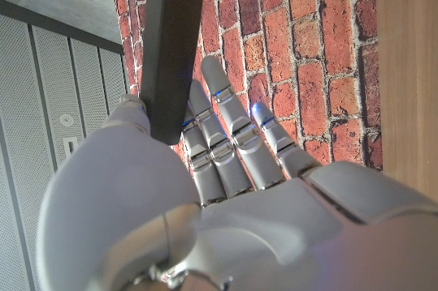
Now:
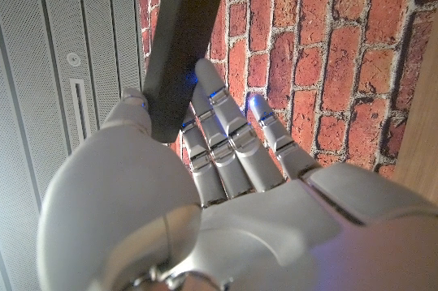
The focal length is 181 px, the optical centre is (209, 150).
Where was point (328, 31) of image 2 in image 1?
[294, 68]
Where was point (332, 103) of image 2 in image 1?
[312, 128]
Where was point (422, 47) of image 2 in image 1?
[375, 72]
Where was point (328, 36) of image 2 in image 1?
[295, 72]
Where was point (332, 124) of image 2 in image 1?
[316, 147]
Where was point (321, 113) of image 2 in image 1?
[304, 138]
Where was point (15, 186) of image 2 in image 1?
[3, 260]
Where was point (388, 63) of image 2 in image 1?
[351, 88]
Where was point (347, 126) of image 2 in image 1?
[330, 147]
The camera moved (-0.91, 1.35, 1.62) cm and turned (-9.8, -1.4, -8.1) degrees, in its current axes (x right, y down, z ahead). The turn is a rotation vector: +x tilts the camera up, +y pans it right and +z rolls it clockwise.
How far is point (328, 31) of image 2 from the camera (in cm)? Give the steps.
Match in image 1: (294, 68)
Lens distortion: small, but non-square pixels can throw off triangulation
Depth by eye ≈ 44.3 cm
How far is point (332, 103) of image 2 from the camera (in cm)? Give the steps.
Match in image 1: (312, 128)
Lens distortion: small
Without the rotation = (312, 128) rotated by (9.8, 1.4, 8.1) degrees = (326, 111)
Disparity in y = 111 − 103 = 8 px, too small to triangulate
Depth by eye ≈ 46.5 cm
